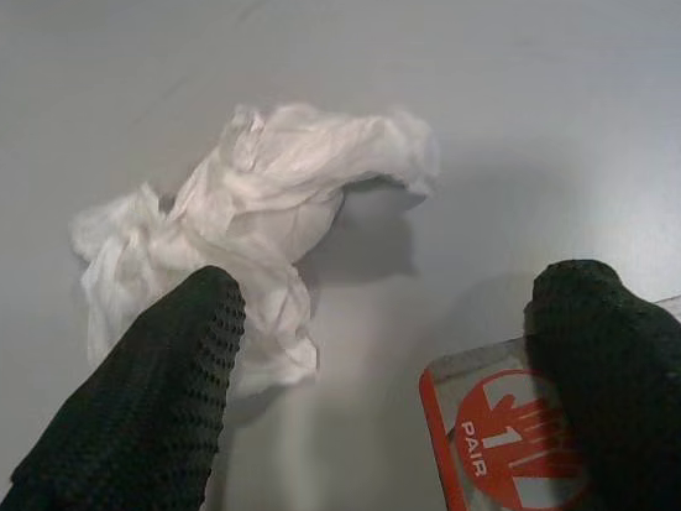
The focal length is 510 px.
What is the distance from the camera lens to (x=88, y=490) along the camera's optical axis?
54 millimetres

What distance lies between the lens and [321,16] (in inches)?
7.64

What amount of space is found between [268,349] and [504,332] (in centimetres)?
5.1

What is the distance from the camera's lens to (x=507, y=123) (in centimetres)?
13.6

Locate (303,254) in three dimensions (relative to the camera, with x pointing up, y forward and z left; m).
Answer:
(0.000, 0.125, 0.009)

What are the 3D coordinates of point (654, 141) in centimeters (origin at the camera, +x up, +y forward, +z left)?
(2.8, 12.1, -7.7)

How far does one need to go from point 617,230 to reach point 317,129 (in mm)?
73

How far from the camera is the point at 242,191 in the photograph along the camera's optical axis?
0.114 meters

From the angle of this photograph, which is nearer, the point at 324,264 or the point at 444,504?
the point at 444,504

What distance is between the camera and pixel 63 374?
13.1 centimetres

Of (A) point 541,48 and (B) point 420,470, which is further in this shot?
(A) point 541,48

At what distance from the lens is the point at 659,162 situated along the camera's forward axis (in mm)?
118

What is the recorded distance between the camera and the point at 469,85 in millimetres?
148

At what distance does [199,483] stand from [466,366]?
0.057 meters

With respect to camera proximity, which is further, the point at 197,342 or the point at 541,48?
the point at 541,48

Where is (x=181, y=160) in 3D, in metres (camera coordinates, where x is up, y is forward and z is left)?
(0.032, 0.169, 0.054)

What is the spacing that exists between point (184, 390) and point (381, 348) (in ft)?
0.174

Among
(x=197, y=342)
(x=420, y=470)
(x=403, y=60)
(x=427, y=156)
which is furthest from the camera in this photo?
(x=403, y=60)

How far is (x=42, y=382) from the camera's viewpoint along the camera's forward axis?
13.2 cm

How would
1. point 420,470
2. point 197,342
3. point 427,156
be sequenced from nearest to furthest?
point 197,342 → point 420,470 → point 427,156

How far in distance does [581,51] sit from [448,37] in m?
0.042

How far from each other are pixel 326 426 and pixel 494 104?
0.320 feet

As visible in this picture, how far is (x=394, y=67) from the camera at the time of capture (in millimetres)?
163
